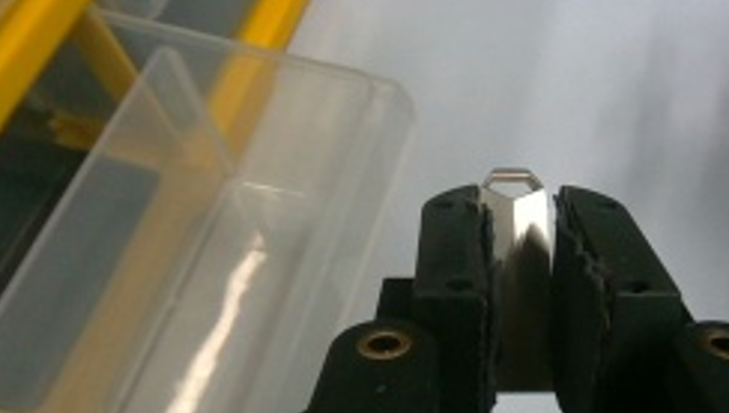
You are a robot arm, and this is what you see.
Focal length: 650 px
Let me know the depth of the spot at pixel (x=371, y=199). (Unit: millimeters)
176 mm
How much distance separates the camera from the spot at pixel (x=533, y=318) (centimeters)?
9.1 cm
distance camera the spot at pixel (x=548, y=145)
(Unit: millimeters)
288 mm
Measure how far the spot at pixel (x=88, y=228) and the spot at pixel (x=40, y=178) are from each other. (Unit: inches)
1.7 in
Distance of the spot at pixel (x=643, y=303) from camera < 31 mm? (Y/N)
N
